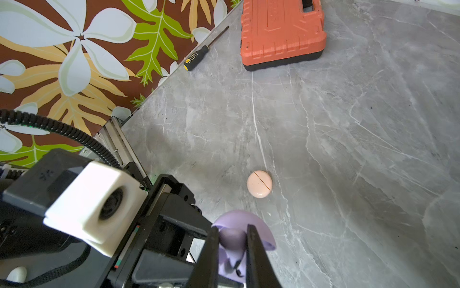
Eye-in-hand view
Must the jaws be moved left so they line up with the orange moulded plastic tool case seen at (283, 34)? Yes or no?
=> no
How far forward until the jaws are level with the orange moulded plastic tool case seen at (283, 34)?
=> Approximately 14.9 in.
